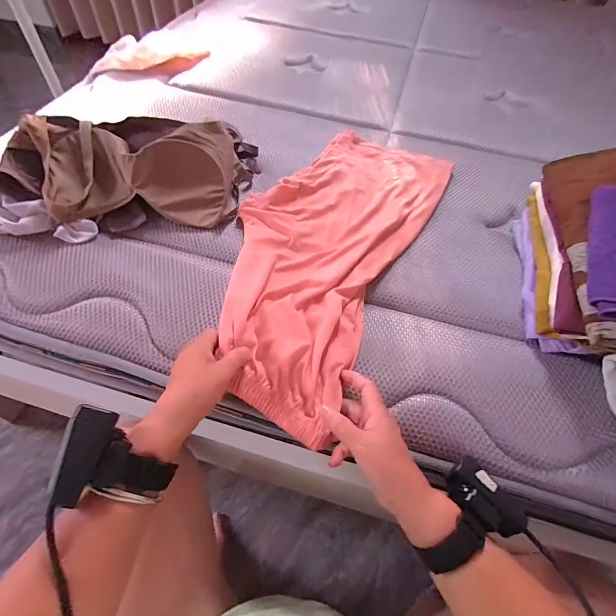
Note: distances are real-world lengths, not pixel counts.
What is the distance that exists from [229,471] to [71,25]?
218.3 cm

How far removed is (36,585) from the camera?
263 mm

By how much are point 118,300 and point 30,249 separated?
163 mm

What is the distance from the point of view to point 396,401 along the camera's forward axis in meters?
0.422

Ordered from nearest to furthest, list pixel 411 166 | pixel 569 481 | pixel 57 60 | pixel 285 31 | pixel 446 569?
pixel 446 569 < pixel 569 481 < pixel 411 166 < pixel 285 31 < pixel 57 60

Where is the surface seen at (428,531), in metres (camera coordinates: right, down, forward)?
(0.103, 0.191, 0.311)

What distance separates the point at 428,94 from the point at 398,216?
438mm

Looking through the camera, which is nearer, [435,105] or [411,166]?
[411,166]

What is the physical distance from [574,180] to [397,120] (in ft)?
1.346

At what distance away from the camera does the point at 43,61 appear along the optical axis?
1144mm

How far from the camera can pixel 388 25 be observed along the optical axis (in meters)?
1.033

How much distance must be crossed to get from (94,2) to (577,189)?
2.120 m

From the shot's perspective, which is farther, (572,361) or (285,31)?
(285,31)

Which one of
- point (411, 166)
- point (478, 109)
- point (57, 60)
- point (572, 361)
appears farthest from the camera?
point (57, 60)

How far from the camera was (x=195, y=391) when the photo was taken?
33.9 centimetres

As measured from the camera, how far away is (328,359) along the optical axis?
41.9 cm

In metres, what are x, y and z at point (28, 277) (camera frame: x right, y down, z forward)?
(-0.378, -0.041, 0.491)

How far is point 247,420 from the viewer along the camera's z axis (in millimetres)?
390

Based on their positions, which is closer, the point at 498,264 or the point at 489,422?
the point at 489,422

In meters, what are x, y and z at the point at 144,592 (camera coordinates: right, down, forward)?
(-0.163, 0.285, 0.364)

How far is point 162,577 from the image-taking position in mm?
385

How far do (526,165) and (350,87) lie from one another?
41.5 cm

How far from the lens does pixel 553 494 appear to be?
1.252 ft
